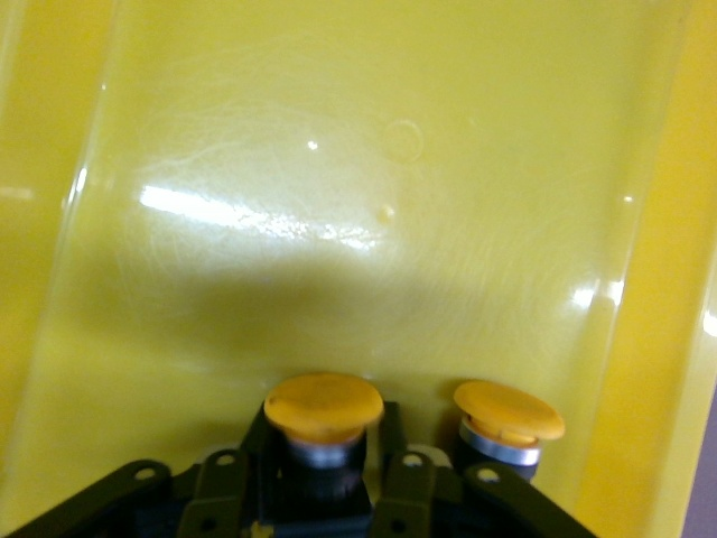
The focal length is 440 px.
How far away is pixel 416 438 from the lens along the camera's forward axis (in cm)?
17.1

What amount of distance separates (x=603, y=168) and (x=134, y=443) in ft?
0.697

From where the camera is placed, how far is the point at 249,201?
15.7cm

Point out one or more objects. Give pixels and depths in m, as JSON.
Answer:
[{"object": "yellow button", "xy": [323, 406], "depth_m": 0.138}]

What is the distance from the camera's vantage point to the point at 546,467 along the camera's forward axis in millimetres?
182

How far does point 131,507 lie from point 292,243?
9.3cm

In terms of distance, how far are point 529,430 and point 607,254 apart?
0.088 metres

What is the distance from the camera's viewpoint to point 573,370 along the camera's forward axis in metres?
0.183

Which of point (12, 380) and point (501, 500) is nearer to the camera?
point (501, 500)

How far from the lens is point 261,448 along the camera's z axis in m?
0.127

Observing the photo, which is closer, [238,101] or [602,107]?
[238,101]

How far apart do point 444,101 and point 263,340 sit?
4.51 inches

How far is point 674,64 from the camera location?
0.608 ft

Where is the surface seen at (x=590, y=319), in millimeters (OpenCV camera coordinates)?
(98, 21, 184)

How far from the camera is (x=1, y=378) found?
0.137 m

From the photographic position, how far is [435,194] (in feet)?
0.556

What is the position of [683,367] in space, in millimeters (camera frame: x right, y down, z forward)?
(123, 37, 163)

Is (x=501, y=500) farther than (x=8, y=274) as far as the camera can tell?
No
